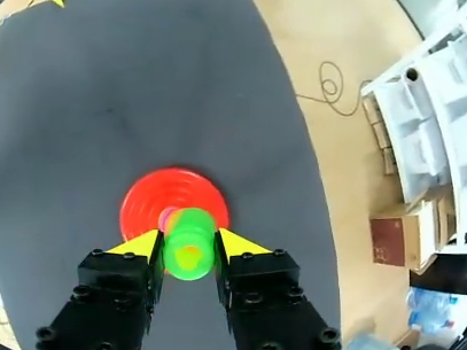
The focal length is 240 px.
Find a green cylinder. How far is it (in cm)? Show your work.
Location: (194, 238)
Endpoints: (164, 243), (214, 245)
Span in pixels = sqrt((214 - 164)**2 + (245 - 243)**2) = 50 px
Real span ~ 2.3 cm
Distance = focal length * real span / span in pixels = 240 * 2.3 / 50 = 11.0 cm
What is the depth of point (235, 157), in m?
0.412
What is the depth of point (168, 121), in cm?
41.8
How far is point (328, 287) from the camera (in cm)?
35.9
